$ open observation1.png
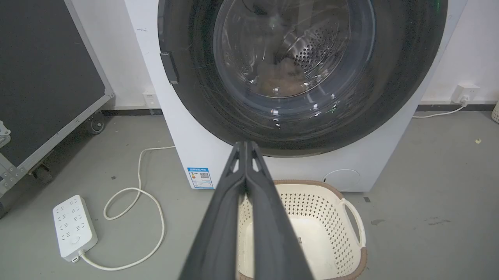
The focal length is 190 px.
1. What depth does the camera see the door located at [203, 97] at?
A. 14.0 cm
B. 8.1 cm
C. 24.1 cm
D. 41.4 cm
D
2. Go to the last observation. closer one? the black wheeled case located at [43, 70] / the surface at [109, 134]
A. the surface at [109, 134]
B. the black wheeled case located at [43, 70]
B
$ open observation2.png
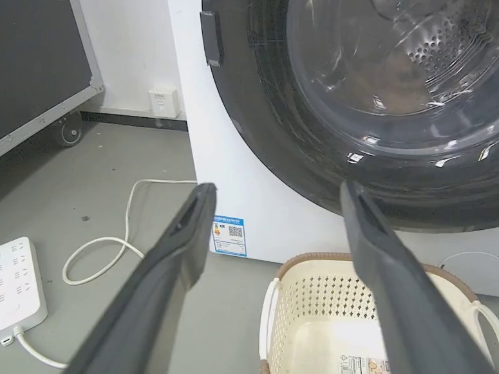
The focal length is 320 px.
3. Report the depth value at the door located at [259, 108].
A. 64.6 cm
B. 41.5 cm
B
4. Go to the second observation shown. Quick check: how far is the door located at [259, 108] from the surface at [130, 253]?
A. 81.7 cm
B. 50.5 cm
B
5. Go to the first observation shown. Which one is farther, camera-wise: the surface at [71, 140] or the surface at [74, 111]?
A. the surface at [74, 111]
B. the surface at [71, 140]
B
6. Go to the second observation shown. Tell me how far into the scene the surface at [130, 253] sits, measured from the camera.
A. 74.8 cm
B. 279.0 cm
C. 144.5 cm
A
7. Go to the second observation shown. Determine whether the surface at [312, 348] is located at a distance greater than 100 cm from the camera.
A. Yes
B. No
B
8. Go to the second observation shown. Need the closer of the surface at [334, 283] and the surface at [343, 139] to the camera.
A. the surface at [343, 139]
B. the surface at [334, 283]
A
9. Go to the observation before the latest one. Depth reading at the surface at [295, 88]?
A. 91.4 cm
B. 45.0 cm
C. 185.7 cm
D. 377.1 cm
B
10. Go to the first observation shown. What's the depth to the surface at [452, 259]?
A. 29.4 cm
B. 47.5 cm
B
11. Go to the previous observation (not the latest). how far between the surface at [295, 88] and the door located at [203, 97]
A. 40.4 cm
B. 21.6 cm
B
